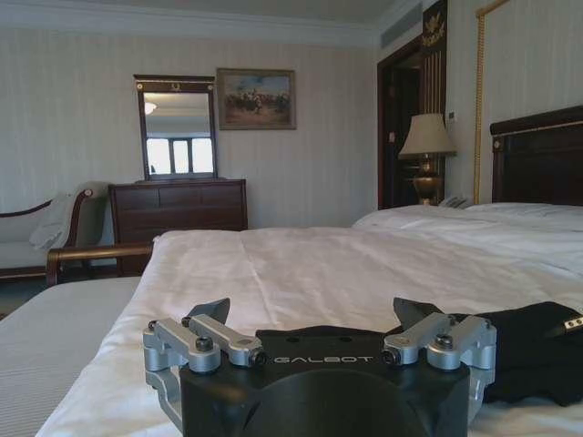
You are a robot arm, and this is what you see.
How far is the clothes at (538, 350) from point (527, 144) (m)?
Roughly 2.09 m in a straight line.
In this picture, how far from the camera is the clothes at (538, 350) (m)?
About 0.48 m.
Let me know the depth of point (516, 167). Measure in m.
2.24 m or so.
